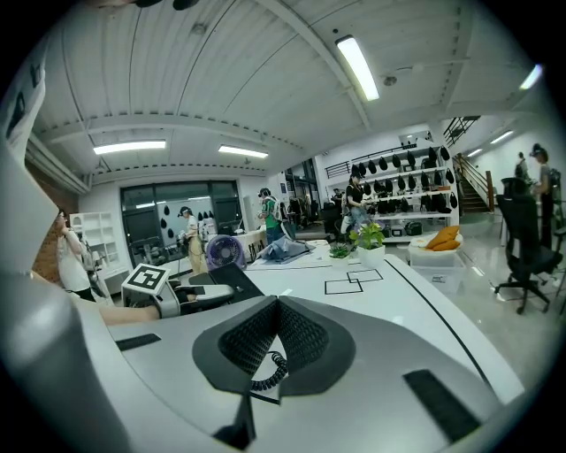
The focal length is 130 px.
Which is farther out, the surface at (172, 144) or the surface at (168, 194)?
surface at (168, 194)
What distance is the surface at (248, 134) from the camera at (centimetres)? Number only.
237
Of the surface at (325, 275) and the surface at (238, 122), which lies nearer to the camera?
surface at (325, 275)
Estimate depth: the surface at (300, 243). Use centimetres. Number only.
112
